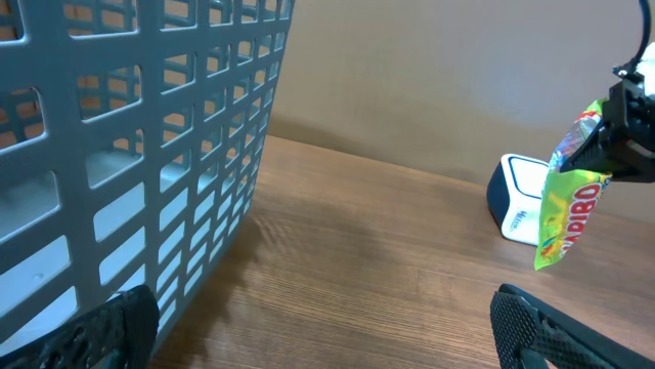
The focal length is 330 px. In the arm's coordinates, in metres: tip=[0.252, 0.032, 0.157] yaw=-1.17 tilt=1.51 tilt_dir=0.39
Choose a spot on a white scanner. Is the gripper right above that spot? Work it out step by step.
White scanner: at (519, 201)
Where the gripper would land: below the image
Offset right in the image ≈ 0.286 m
Offset up in the image ≈ 0.316 m
Image right, in the arm's axes = (cos(yaw), sin(yaw)) = (cos(-1.17), sin(-1.17)) = (0.390, -0.921)
Image up, in the arm's axes = (-sin(yaw), cos(yaw)) = (0.921, 0.390)
Move = offset right × image right + offset up × image up = 0.286 × (0.390, -0.921) + 0.316 × (0.921, 0.390) = (0.403, -0.140) m
Goal = tip + move = (0.252, 0.032) + (0.403, -0.140) = (0.655, -0.108) m
Length of the move = √(0.403² + (-0.140)²) = 0.427 m
Lined up (within 0.02 m)? 0.427 ≥ 0.02, so no
